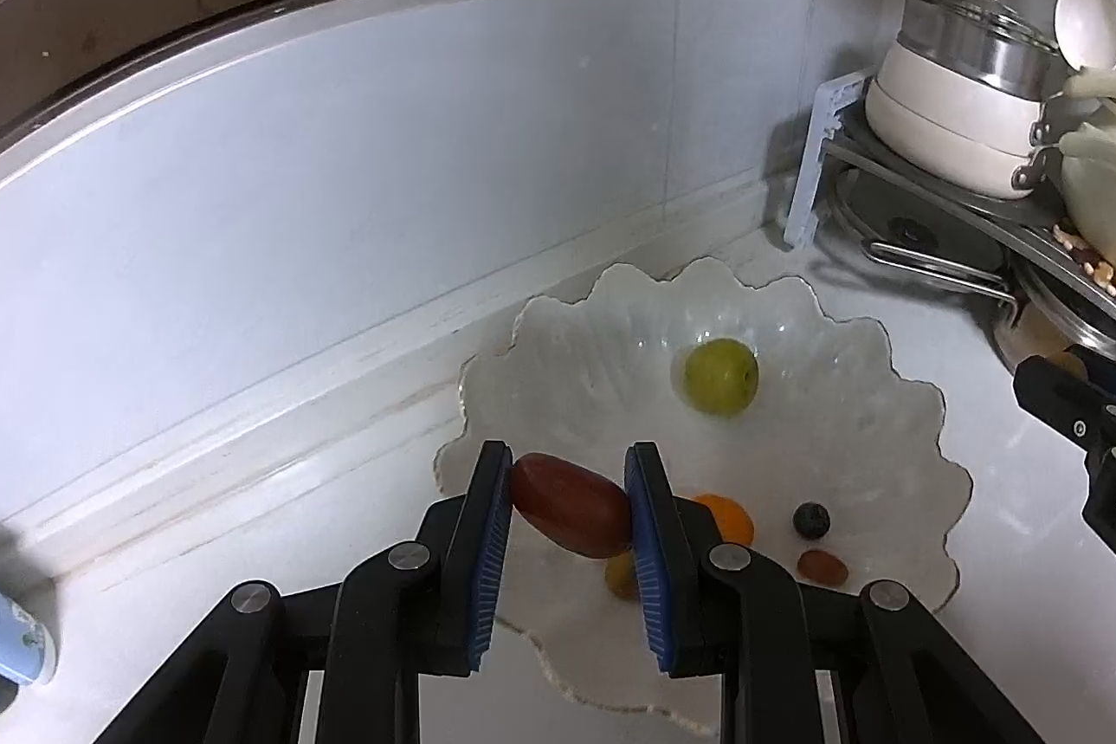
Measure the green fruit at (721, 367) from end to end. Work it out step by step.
Actual size ≈ 4.7 cm
Edge pixels: (721, 339), (721, 415)
Size in the image = 415 - 339 = 76 px
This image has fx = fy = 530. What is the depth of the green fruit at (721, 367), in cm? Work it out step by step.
Distance from the camera = focal length · actual size / size in the image = 530 · 4.7 / 76 = 32.8 cm
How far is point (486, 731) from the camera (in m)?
0.202
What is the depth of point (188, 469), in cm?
26.9
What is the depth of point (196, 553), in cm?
26.1
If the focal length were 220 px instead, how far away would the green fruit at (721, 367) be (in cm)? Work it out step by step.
Distance from the camera = focal length · actual size / size in the image = 220 · 4.7 / 76 = 13.6 cm
